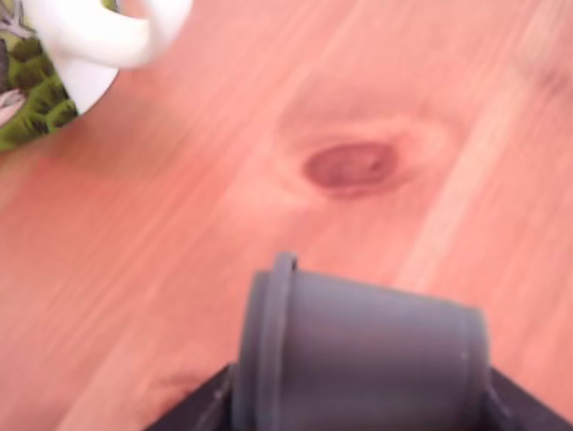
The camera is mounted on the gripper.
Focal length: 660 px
[INFO] depth reading for the surface at (x=247, y=243): 15 cm
[INFO] viewer distance to the surface at (x=165, y=218): 16 cm
[INFO] depth reading for the surface at (x=157, y=249): 16 cm
